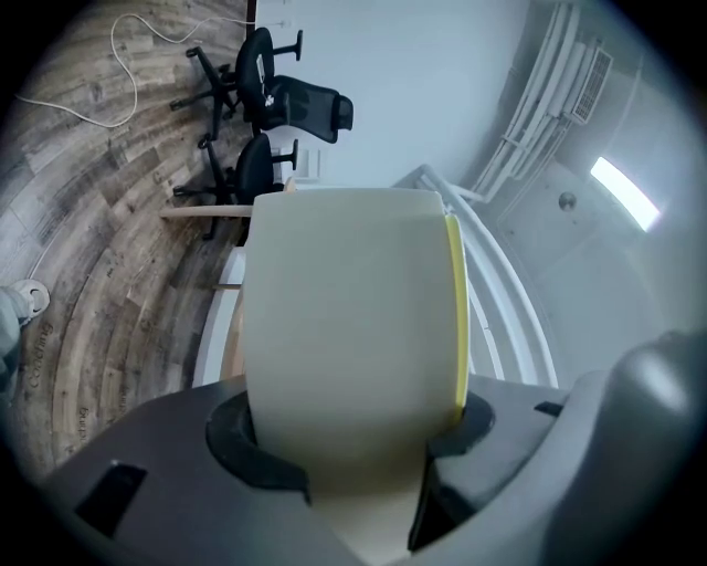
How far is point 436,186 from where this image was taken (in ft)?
5.12

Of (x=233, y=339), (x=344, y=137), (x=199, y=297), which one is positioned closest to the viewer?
(x=233, y=339)

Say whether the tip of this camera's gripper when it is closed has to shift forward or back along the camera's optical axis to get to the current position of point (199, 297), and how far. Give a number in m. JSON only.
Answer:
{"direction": "forward", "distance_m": 0.780}

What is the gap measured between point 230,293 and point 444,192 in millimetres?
2131

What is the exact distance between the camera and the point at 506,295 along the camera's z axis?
95.4 cm

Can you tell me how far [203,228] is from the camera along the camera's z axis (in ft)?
2.93

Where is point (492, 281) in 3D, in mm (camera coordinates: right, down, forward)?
(1058, -4, 1059)

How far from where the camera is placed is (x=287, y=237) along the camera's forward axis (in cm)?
6.9

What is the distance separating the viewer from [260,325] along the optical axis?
6.7 centimetres

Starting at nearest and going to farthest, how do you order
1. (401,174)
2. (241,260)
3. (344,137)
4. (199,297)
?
(199,297), (241,260), (344,137), (401,174)

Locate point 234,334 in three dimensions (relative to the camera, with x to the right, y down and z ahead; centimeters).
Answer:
(-22.7, 10.1, 27.5)

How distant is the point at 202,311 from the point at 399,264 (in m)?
1.37

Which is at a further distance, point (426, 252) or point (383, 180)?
point (383, 180)

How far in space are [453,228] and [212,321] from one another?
54.72 inches

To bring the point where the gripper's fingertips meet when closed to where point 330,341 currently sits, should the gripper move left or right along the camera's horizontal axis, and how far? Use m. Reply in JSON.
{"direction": "left", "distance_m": 0.017}

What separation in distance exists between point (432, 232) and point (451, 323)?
0.137ft

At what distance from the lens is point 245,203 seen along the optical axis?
73.1cm

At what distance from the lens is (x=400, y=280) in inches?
2.71

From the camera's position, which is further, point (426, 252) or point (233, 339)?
point (233, 339)

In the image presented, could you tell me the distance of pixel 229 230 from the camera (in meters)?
1.21

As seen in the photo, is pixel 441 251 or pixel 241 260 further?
pixel 241 260

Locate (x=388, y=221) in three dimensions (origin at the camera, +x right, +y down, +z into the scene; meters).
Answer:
(0.015, -0.026, 0.069)

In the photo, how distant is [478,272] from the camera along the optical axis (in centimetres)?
110.2

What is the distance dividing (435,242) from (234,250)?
166.4cm

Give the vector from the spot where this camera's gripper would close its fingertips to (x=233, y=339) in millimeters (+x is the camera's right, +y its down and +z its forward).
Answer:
(-233, 57, 159)

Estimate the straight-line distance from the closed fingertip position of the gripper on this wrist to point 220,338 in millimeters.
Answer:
1291
